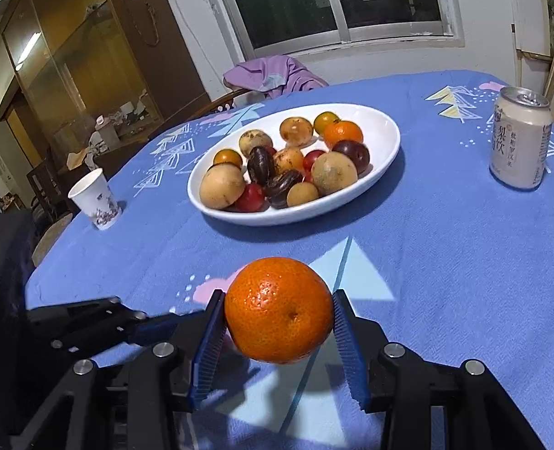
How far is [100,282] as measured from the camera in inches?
11.89

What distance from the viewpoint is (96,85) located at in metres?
1.204

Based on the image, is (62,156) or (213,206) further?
(62,156)

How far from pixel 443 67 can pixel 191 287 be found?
1414mm

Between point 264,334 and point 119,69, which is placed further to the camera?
point 119,69

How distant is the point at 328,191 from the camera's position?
238 mm

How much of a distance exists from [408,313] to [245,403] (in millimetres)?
124

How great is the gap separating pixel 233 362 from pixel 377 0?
1.533 metres

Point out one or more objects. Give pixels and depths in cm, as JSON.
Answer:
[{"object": "mandarin", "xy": [279, 309], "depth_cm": 10.3}]

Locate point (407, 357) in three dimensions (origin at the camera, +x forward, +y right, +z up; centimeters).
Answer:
(7.4, 4.1, -4.1)

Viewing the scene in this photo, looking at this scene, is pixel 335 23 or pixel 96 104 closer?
pixel 335 23

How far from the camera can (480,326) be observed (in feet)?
0.457

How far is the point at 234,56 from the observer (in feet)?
4.320

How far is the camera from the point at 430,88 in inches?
16.38

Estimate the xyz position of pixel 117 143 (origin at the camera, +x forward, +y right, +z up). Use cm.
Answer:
(125.3, -83.4, 42.5)

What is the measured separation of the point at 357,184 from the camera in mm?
226

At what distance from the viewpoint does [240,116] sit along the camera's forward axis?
0.568 m

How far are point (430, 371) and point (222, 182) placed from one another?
223mm
